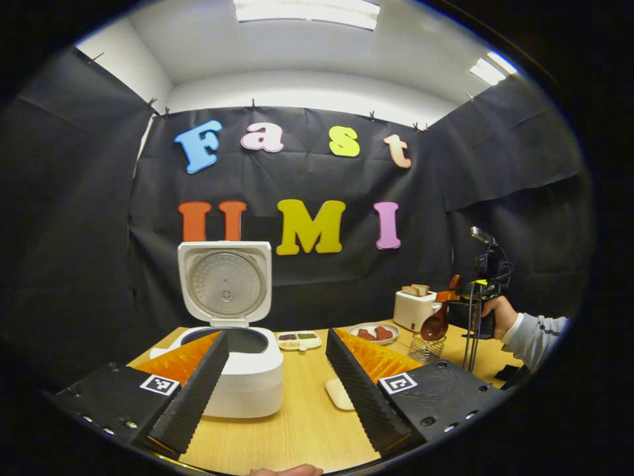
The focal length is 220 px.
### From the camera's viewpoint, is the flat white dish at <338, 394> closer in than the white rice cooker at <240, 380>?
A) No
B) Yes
A) No

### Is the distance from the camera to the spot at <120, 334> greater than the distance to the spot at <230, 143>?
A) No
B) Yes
A) No

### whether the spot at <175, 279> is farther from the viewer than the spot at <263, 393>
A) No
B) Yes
B) Yes

